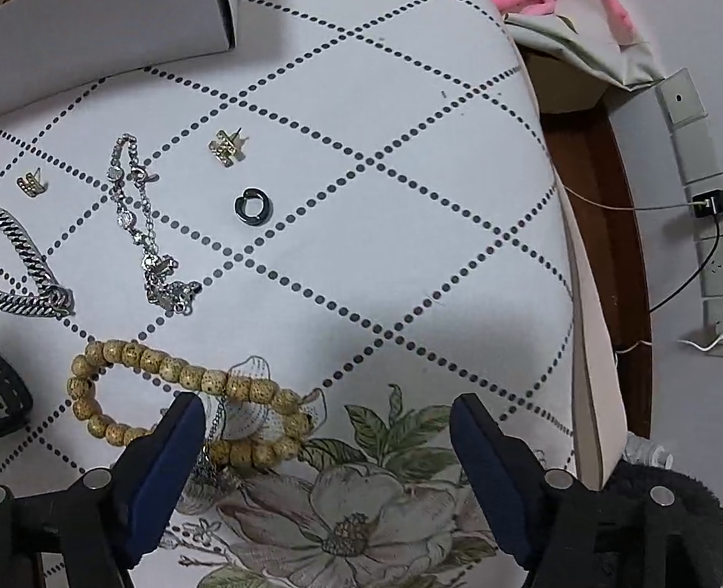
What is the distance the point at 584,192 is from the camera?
65.7cm

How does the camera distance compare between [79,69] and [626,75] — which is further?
[626,75]

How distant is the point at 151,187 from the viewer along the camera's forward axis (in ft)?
0.447

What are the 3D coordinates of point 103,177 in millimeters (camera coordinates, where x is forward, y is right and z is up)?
(133, -106, 49)

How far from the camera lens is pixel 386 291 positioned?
0.147m

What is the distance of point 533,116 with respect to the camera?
0.542 feet

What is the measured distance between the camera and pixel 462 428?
9.9cm

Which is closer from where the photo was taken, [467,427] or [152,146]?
[467,427]

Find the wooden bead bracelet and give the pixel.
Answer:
(176, 379)

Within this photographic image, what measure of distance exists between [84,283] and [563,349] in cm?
20.7

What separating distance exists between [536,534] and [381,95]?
16.0 cm

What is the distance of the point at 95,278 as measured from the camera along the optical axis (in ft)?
0.430

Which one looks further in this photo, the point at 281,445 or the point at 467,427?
the point at 281,445

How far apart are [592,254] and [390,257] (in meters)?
0.666

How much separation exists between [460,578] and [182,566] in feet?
0.415

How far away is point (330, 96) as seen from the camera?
0.487 ft

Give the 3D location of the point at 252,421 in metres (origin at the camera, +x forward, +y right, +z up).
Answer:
(0.137, -0.040, -0.048)

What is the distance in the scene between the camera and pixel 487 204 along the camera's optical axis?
6.07 inches
